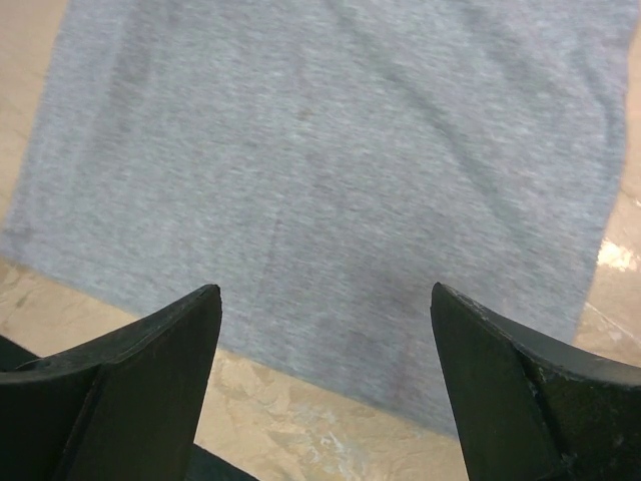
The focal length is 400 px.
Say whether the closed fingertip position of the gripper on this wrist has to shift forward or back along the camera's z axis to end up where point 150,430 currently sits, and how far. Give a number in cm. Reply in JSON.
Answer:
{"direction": "back", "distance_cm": 5.9}

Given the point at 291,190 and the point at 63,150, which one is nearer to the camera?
the point at 291,190

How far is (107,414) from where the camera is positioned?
0.239 ft

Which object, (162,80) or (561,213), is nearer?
(561,213)

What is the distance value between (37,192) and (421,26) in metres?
0.28

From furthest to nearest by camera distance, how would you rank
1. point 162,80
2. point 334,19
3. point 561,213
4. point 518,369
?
point 162,80, point 334,19, point 561,213, point 518,369

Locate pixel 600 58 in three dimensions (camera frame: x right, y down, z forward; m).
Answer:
(0.139, -0.096, 0.199)

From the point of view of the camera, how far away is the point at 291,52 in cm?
23.5

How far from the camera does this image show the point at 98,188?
0.878 feet

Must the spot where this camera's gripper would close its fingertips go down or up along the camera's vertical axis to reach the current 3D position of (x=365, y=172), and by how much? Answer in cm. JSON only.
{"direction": "up", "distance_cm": 6.0}

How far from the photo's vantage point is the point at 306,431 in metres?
0.23

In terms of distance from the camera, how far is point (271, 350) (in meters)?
0.24

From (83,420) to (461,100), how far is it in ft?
0.70

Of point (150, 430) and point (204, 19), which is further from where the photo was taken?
point (204, 19)

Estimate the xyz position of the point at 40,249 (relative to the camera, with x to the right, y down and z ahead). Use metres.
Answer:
(-0.206, 0.002, 0.279)

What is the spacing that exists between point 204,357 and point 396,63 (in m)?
0.18

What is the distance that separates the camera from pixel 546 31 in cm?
20.4

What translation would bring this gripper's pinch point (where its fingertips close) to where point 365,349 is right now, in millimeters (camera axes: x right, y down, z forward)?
(22, 41, 76)

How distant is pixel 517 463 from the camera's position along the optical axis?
8.2 centimetres

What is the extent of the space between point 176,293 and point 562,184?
23.3cm

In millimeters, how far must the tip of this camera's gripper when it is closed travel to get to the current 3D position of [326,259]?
82

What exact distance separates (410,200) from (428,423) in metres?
0.12

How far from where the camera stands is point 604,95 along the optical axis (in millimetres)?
198

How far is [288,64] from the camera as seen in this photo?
23.6 centimetres

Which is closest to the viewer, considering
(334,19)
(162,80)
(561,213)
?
(561,213)

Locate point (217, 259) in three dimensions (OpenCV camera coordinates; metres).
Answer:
(-0.069, 0.008, 0.247)

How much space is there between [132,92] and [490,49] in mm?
224
